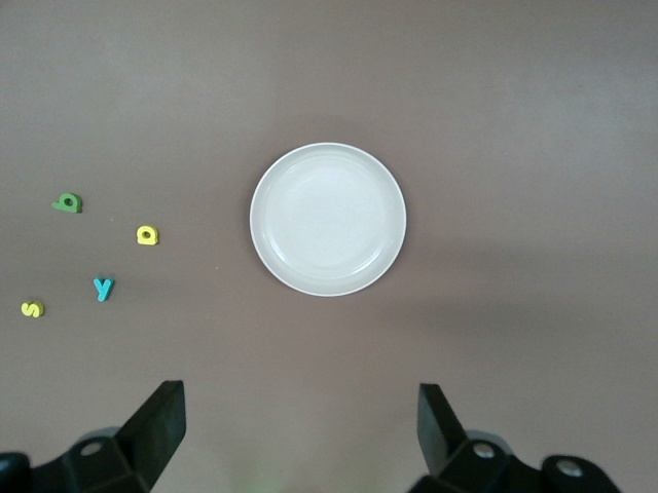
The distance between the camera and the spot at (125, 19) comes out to 47 cm.
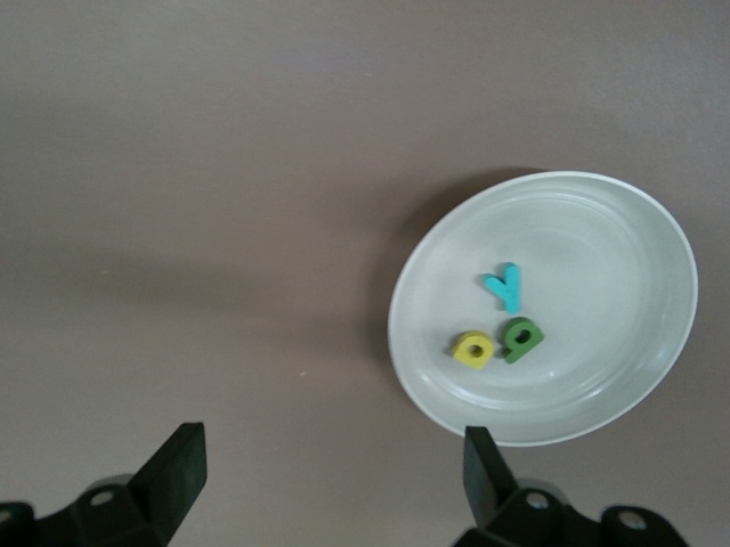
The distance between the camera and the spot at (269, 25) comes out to 24 cm.
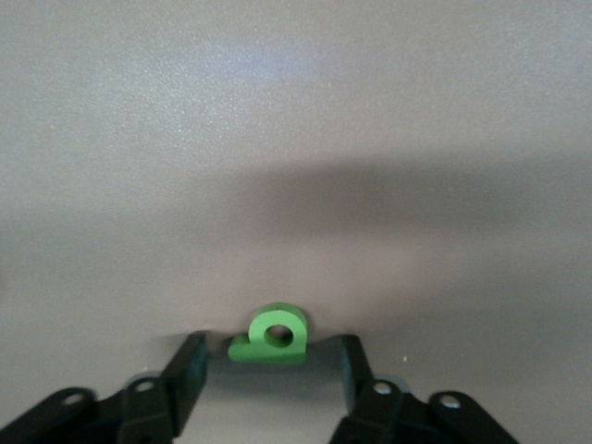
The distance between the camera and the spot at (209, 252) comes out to 15 cm.
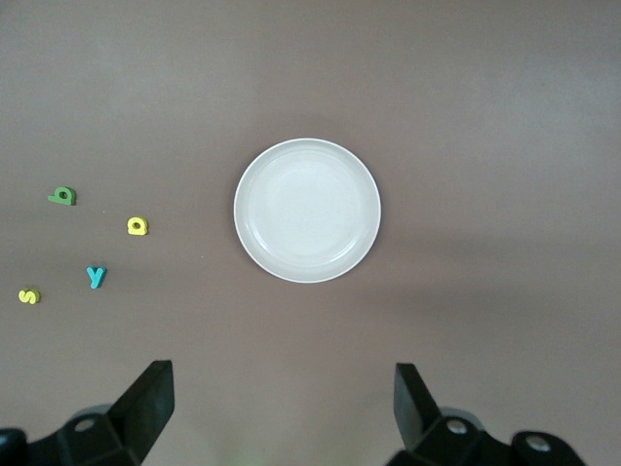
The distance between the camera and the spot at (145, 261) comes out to 55 cm.
